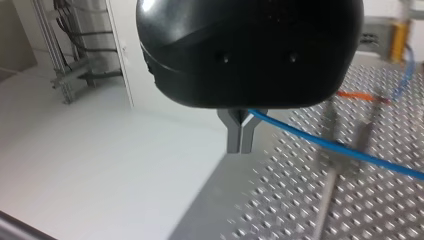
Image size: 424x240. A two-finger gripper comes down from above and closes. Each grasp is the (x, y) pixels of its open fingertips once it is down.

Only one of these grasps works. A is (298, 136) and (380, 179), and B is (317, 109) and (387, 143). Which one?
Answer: B

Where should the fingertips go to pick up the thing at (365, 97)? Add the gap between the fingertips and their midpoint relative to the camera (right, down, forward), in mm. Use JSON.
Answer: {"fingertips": [[341, 141], [356, 117]], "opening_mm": 36, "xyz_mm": [95, 1, 214]}

